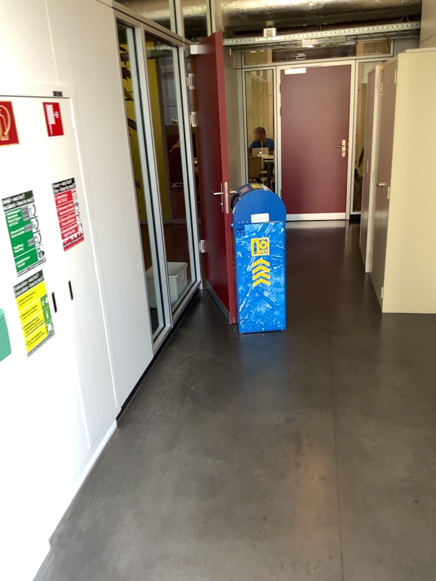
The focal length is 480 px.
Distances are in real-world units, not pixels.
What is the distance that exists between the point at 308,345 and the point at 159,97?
2379 mm

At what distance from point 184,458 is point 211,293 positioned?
7.07ft

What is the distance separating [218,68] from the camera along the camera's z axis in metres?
3.31

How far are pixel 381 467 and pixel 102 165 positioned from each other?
1983 millimetres

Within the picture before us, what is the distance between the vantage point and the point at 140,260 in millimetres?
3062

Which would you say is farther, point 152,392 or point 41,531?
point 152,392

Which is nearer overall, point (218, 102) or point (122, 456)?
point (122, 456)

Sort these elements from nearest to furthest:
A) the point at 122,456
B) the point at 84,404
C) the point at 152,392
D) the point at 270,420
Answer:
the point at 84,404
the point at 122,456
the point at 270,420
the point at 152,392

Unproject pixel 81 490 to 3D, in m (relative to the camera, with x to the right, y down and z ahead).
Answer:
(-0.61, 0.94, 2.19)

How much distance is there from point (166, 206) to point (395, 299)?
2.08 meters

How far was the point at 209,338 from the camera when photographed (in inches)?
143

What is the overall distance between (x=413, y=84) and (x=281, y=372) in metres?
2.14

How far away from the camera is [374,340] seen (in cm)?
341

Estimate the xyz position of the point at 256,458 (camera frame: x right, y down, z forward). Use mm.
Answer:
(191, 842, 2324)

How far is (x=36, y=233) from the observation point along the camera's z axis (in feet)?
5.93

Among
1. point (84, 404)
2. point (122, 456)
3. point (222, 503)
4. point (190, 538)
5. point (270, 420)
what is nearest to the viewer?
point (190, 538)

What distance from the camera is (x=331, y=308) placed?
399 cm

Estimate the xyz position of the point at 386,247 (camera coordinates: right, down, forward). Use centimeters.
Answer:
(132, -29, 376)

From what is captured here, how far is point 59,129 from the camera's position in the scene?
196 cm

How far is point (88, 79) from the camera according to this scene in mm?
2277

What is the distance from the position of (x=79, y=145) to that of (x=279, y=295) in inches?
75.9

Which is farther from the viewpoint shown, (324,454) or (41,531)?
(324,454)

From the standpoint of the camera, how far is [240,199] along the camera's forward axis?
3400 mm
